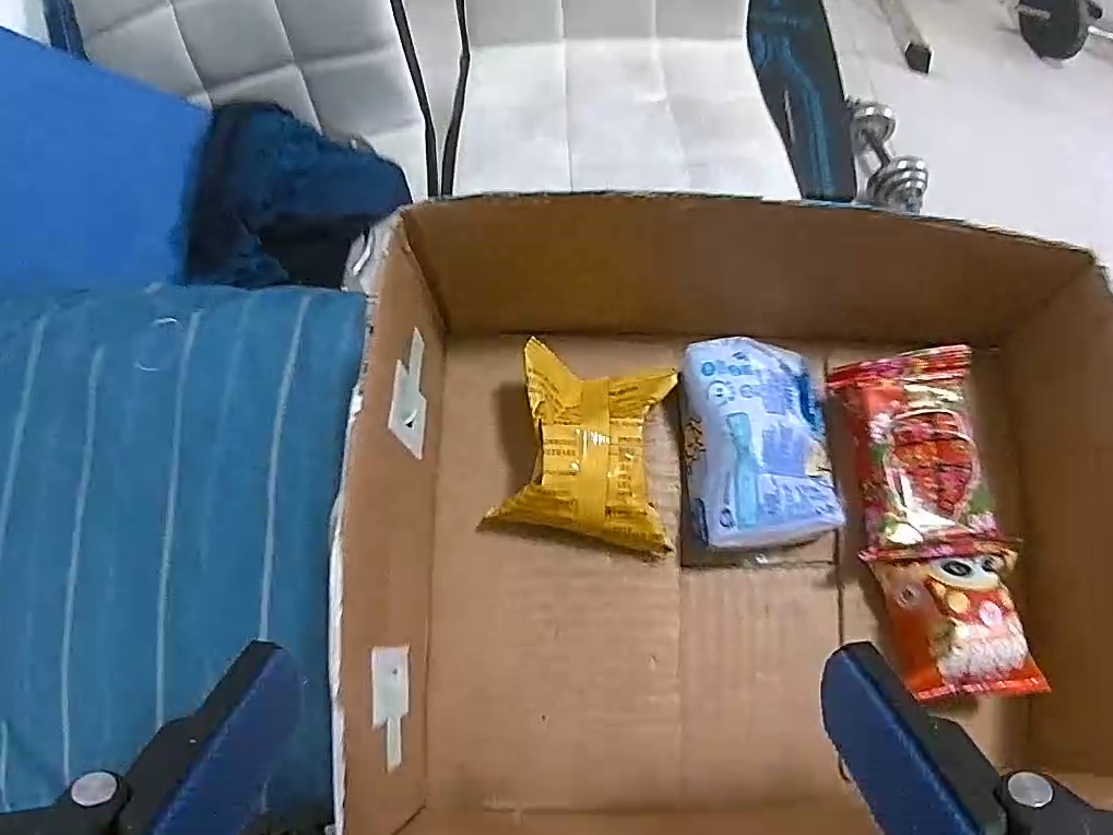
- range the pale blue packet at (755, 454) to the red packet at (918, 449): 3.2 inches.
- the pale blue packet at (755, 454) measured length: 4.0 inches.
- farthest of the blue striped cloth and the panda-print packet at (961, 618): The blue striped cloth.
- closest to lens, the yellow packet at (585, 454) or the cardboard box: The cardboard box.
